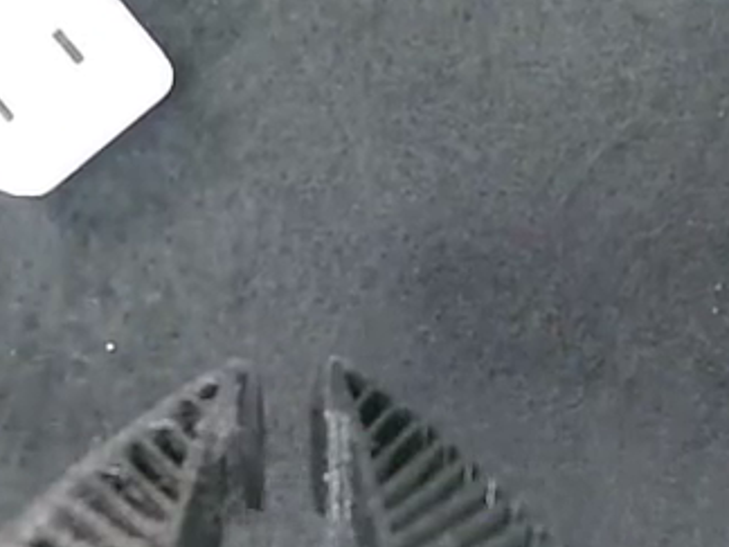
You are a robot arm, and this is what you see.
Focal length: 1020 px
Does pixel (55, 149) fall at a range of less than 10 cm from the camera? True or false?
false
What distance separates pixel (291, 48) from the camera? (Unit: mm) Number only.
152
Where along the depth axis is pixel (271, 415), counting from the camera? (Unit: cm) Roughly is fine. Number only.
16
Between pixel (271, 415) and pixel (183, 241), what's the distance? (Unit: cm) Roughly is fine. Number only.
3
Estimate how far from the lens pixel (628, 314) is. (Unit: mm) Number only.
160
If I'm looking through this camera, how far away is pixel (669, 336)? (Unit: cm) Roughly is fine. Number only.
16
